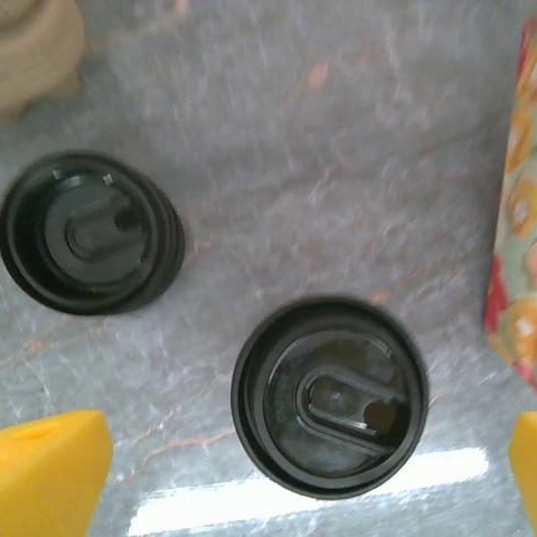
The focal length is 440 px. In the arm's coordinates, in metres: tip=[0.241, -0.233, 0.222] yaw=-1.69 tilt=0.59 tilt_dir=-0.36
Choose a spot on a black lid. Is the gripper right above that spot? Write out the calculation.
Black lid: at (329, 383)
Spot straight below the gripper: (277, 380)
Gap right in the image ≈ 0.022 m
Gap up in the image ≈ -0.002 m
Image right, in the arm's axes = (cos(yaw), sin(yaw)) = (cos(-1.69), sin(-1.69)) = (-0.119, -0.993)
Image up, in the arm's axes = (-sin(yaw), cos(yaw)) = (0.993, -0.119)
Move = gap right × image right + gap up × image up = 0.022 × (-0.119, -0.993) + (-0.002) × (0.993, -0.119) = (-0.005, -0.022) m
Goal = tip + move = (0.241, -0.233) + (-0.005, -0.022) = (0.236, -0.255) m
Distance to move = √((-0.005)² + (-0.022)²) = 0.023 m
Lined up (within 0.02 m)? 0.023 ≥ 0.02, so no
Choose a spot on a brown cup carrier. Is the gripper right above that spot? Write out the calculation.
Brown cup carrier: at (16, 64)
Spot straight below the gripper: (277, 380)
Gap right in the image ≈ -0.131 m
Gap up in the image ≈ 0.157 m
Image right, in the arm's axes = (cos(yaw), sin(yaw)) = (cos(-1.69), sin(-1.69)) = (-0.119, -0.993)
Image up, in the arm's axes = (-sin(yaw), cos(yaw)) = (0.993, -0.119)
Move = gap right × image right + gap up × image up = -0.131 × (-0.119, -0.993) + 0.157 × (0.993, -0.119) = (0.171, 0.111) m
Goal = tip + move = (0.241, -0.233) + (0.171, 0.111) = (0.412, -0.122) m
Distance to move = √(0.171² + 0.111²) = 0.204 m
Lined up (within 0.02 m)? 0.204 ≥ 0.02, so no
